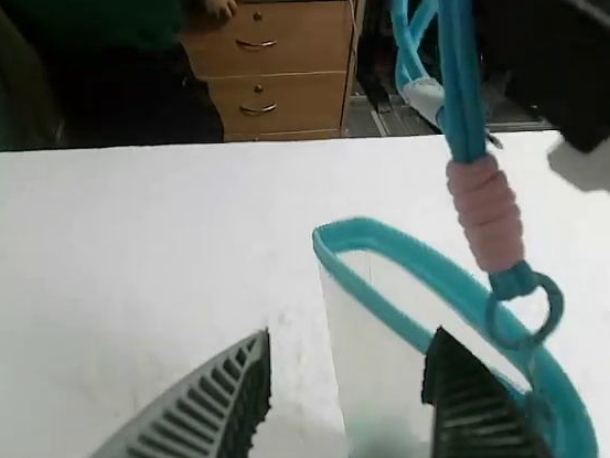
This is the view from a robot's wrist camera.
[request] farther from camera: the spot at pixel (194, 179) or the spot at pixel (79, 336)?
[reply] The more distant is the spot at pixel (194, 179).
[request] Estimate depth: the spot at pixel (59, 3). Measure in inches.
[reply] It's about 31.8 inches away.
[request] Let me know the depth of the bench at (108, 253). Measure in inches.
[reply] That's 17.8 inches.
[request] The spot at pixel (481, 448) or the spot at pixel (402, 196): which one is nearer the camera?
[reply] Closer: the spot at pixel (481, 448)
